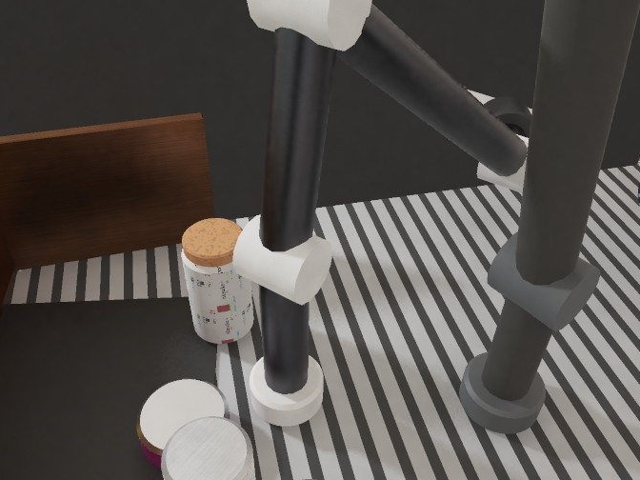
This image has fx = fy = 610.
Is point (366, 8) or is point (2, 126) the farther one from the camera? Tell me briefly.
Probably point (2, 126).
Any idea how far the jar located at (216, 282) is from point (610, 142)? Roughly is fine. Tell me briefly.
Roughly 1018 mm in a straight line.
Find the depth of the jar located at (216, 282). Roughly is fine. Tell me briefly.
Estimated at 603 mm.
How far does point (311, 400) lie from the point of view of this shot? Roughly is fine. Tell me briefly.
Estimated at 585 mm.
Which is nearer to the camera, would you say: point (610, 142) or point (537, 398)? Tell me briefly.
Should be point (537, 398).
